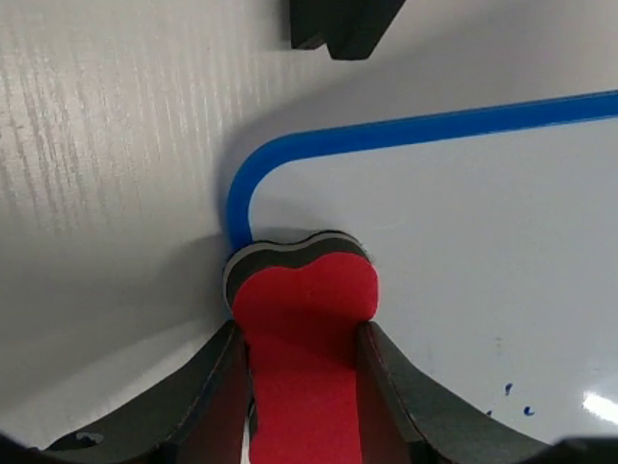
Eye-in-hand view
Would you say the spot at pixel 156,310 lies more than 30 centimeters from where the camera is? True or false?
false

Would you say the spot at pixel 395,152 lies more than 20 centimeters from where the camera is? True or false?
false

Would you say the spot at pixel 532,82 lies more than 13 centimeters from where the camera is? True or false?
true

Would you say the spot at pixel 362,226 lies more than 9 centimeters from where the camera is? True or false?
true

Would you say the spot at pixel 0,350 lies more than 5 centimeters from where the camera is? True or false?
true

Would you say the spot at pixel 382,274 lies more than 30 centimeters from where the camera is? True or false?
false

